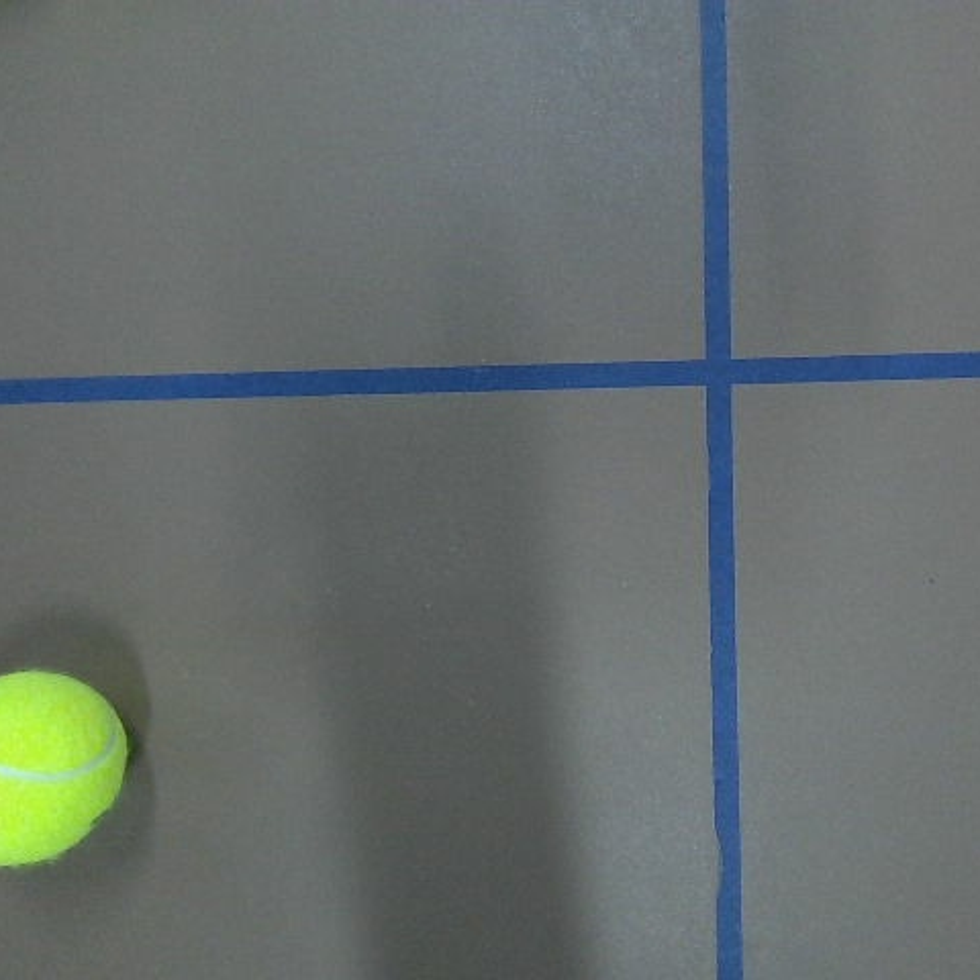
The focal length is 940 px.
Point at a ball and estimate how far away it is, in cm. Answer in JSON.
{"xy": [43, 744], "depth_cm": 32.5}
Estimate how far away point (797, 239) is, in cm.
37.2
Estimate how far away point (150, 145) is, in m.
0.381
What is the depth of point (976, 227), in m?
0.370
